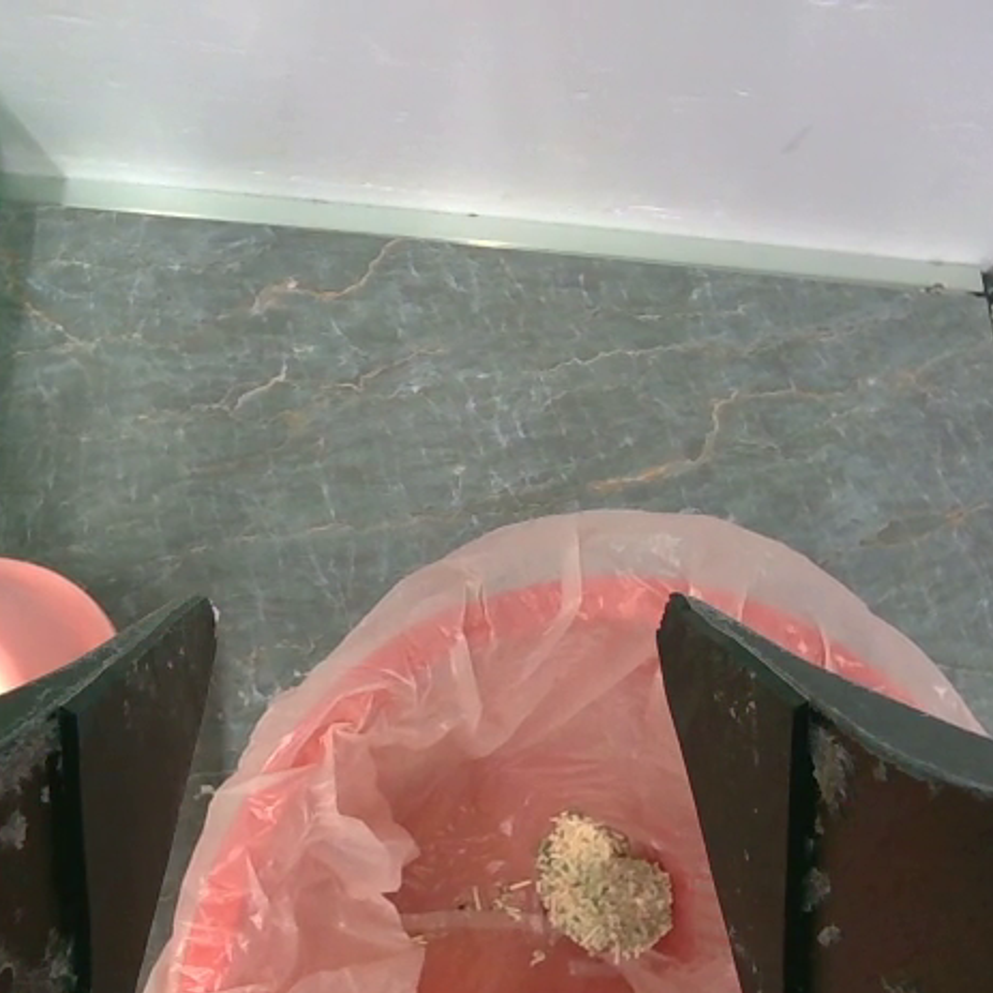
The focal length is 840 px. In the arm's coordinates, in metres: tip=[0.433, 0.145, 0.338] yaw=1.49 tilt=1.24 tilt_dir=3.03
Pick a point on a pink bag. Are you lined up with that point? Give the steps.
Pink bag: at (494, 702)
Going straight down, the gripper lands at: (403, 698)
Error right in the picture ≈ 0.032 m
Error up in the picture ≈ 0.004 m
Picture right, in the arm's axes = (cos(yaw), sin(yaw)) = (cos(1.49), sin(1.49)) = (0.081, 0.997)
Picture up, in the arm's axes = (-sin(yaw), cos(yaw)) = (-0.997, 0.081)
Move = error right × picture right + error up × picture up = 0.032 × (0.081, 0.997) + 0.004 × (-0.997, 0.081) = (-0.001, 0.032) m
Goal = tip + move = (0.433, 0.145) + (-0.001, 0.032) = (0.432, 0.177) m
Length of the move = √((-0.001)² + 0.032²) = 0.032 m
Lined up (within 0.02 m)? 0.032 ≥ 0.02, so no
